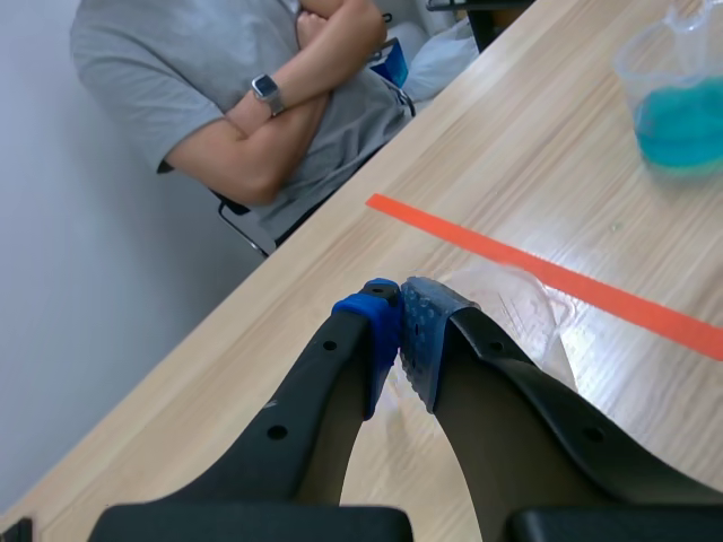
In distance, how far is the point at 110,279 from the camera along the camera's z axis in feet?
2.453

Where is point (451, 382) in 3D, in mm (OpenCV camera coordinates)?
(20, 23, 101)

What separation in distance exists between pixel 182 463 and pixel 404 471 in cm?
22.1

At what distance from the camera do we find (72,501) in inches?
17.14

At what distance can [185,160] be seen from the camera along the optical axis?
71.0 centimetres

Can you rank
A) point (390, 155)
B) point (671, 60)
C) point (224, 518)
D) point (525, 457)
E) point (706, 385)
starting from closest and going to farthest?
point (224, 518), point (525, 457), point (706, 385), point (671, 60), point (390, 155)

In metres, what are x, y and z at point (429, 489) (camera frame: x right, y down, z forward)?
(0.042, 0.135, 0.284)

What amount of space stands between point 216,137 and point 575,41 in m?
0.522

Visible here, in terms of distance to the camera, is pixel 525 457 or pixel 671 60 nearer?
pixel 525 457

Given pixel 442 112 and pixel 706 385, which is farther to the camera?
pixel 442 112

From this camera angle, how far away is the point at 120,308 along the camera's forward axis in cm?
74.7

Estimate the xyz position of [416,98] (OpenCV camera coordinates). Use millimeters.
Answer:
(249, -878, 2144)

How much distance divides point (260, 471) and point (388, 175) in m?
0.503

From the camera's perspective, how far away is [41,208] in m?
0.674

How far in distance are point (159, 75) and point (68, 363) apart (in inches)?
18.13

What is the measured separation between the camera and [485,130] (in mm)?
501

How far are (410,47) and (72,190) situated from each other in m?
2.003

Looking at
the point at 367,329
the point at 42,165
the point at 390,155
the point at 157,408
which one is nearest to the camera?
the point at 367,329

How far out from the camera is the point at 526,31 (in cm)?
59.8

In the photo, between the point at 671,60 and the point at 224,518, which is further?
the point at 671,60

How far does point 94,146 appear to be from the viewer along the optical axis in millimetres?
785

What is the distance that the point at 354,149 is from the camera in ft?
2.690

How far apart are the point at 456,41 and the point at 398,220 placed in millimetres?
1930
